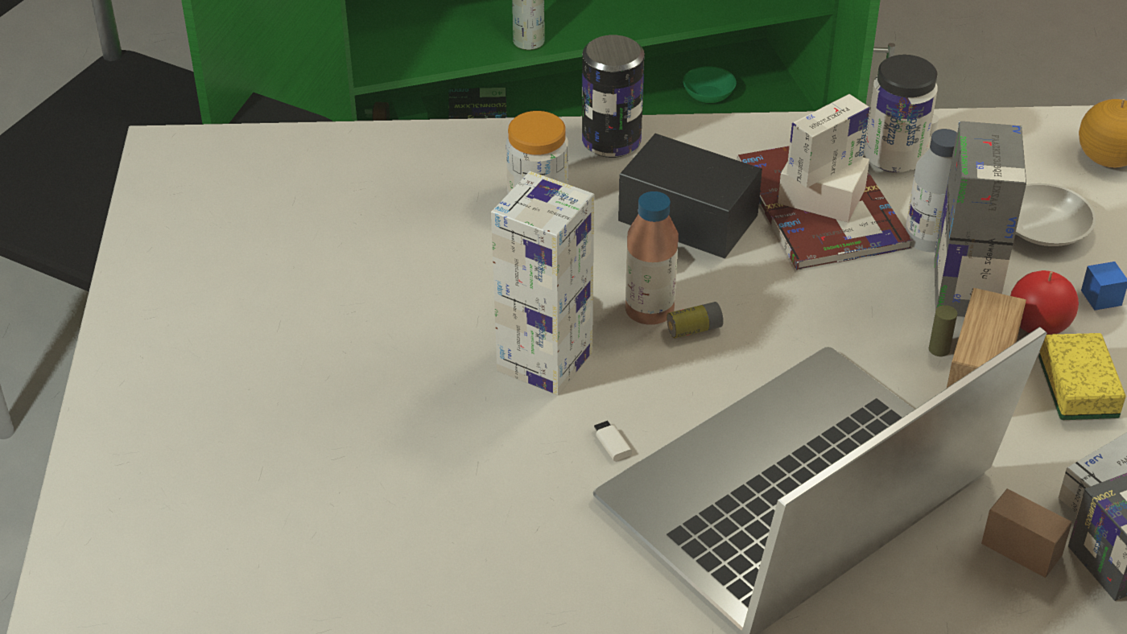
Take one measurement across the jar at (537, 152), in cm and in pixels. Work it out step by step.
True span ≈ 6.3 cm
Edge pixels: (506, 152), (567, 152)
Span in pixels = 567 - 506 = 61 px
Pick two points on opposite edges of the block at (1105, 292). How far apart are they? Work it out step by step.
True span ≈ 4.4 cm
Edge pixels: (1100, 264), (1108, 308)
Span in pixels = √((1108 - 1100)² + (308 - 264)²) = 45 px
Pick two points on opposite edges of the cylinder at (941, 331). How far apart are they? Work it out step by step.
True span ≈ 5.3 cm
Edge pixels: (937, 356), (947, 305)
Span in pixels = √((947 - 937)² + (356 - 305)²) = 52 px
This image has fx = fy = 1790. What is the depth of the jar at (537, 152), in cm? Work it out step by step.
Depth = focal length · true span / span in pixels = 1790 · 6.3 / 61 = 184.9 cm
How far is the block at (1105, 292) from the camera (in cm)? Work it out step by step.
Depth = focal length · true span / span in pixels = 1790 · 4.4 / 45 = 175.0 cm
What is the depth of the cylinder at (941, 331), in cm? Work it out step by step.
Depth = focal length · true span / span in pixels = 1790 · 5.3 / 52 = 182.4 cm
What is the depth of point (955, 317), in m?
1.707
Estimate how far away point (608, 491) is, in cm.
159.4
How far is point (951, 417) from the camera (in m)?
1.461
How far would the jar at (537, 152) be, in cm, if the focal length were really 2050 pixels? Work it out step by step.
Depth = focal length · true span / span in pixels = 2050 · 6.3 / 61 = 211.7 cm
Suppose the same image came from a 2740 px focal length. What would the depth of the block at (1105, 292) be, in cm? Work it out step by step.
Depth = focal length · true span / span in pixels = 2740 · 4.4 / 45 = 267.9 cm
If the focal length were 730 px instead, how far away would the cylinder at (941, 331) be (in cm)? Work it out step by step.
Depth = focal length · true span / span in pixels = 730 · 5.3 / 52 = 74.4 cm
